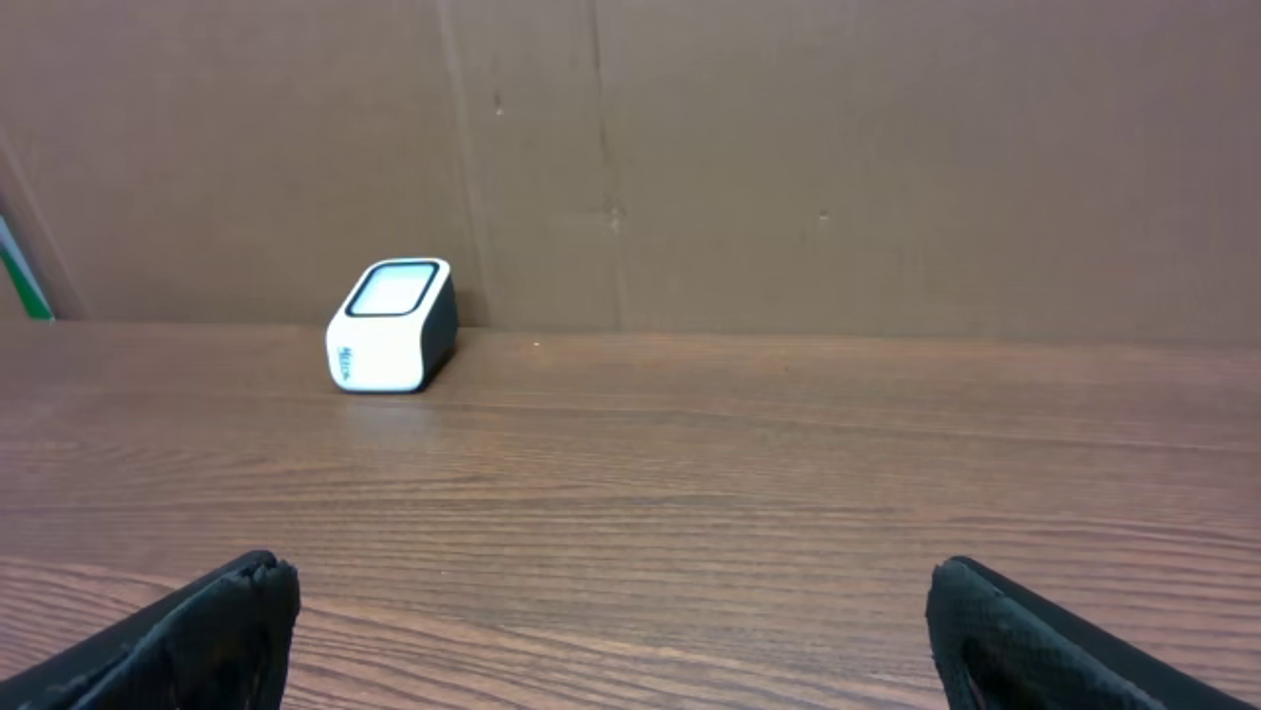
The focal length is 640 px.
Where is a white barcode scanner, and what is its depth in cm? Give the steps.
Position in the image: (391, 328)
Endpoints: (330, 325), (456, 325)
Apparent size = 456 - 330 = 126 px
True size ≈ 11.1 cm
Depth = focal length · true size / apparent size = 640 · 11.1 / 126 = 56.4 cm
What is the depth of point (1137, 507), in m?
0.366
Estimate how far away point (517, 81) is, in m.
0.580
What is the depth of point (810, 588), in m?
0.332
